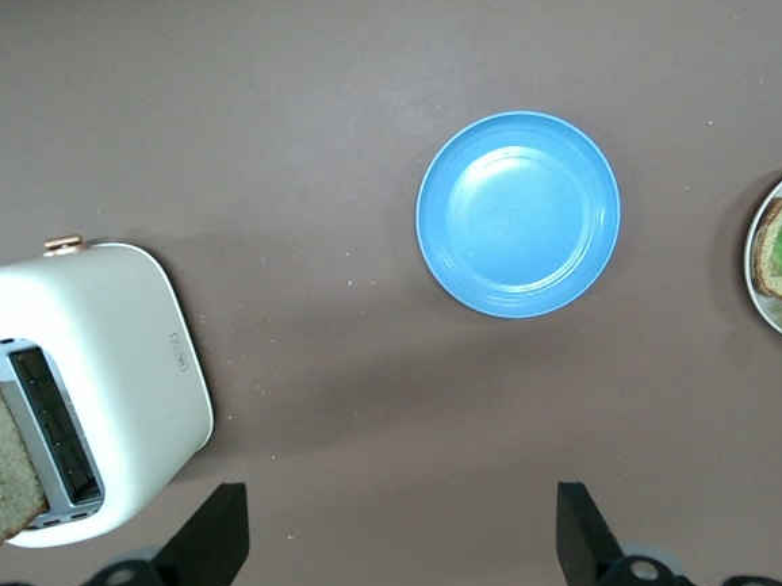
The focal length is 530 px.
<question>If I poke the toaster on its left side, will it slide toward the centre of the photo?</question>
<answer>yes</answer>
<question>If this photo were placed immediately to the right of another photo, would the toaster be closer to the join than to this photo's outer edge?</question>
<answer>yes</answer>
